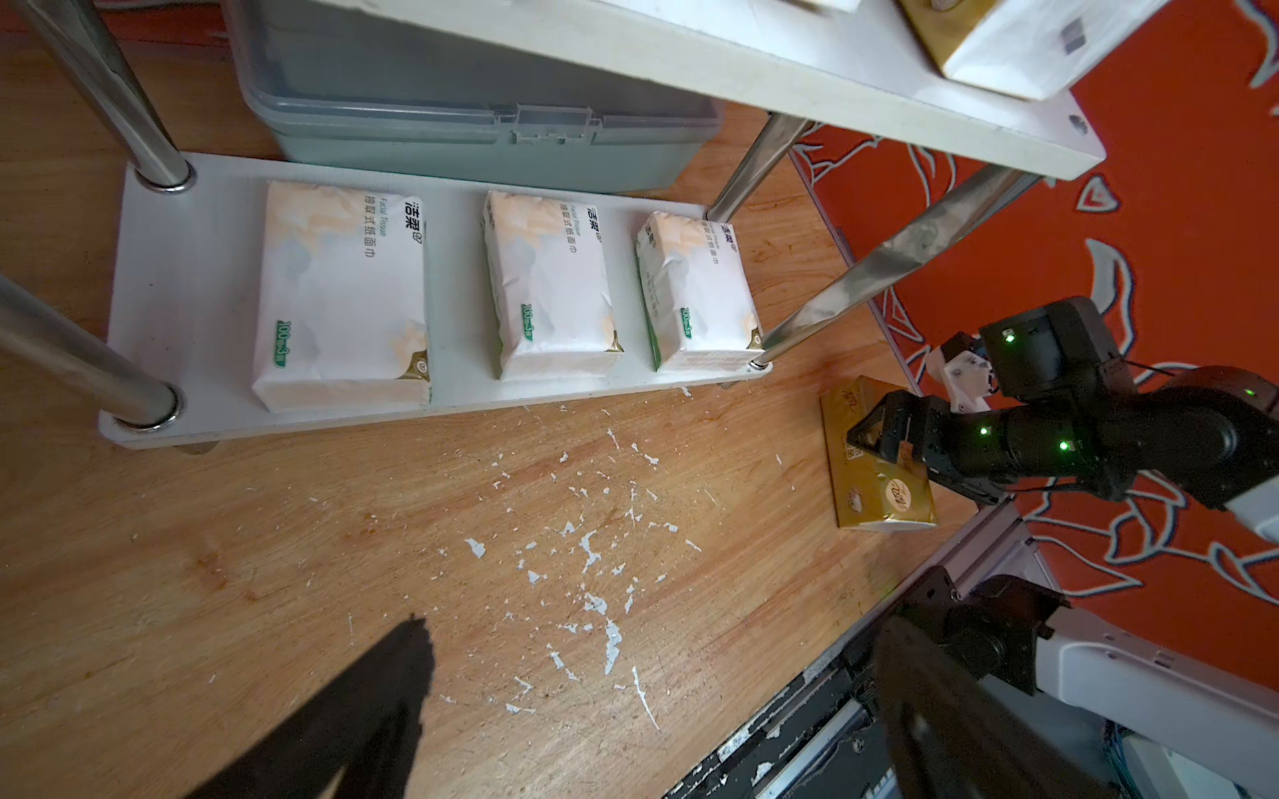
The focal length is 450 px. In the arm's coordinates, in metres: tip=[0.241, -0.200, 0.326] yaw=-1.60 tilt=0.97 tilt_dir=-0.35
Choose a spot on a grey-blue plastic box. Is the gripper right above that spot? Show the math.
Grey-blue plastic box: pixel (470, 105)
Spot straight below the gripper: (482, 615)
Gap right in the picture ≈ -0.073 m
Gap up in the picture ≈ 0.356 m
Picture right, in the arm's axes = (cos(yaw), sin(yaw)) = (cos(-1.60), sin(-1.60)) = (-0.029, -1.000)
Picture up, in the arm's axes = (-sin(yaw), cos(yaw)) = (1.000, -0.029)
Move = gap right × picture right + gap up × picture up = -0.073 × (-0.029, -1.000) + 0.356 × (1.000, -0.029) = (0.358, 0.063) m
New position = tip + move = (0.241, -0.200) + (0.358, 0.063) = (0.599, -0.137) m
Length of the move = √(0.358² + 0.063²) = 0.364 m
Lined up (within 0.02 m)? 0.364 ≥ 0.02, so no
